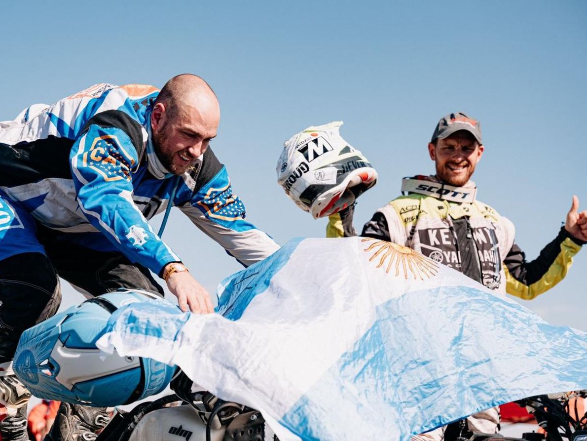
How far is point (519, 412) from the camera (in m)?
5.47
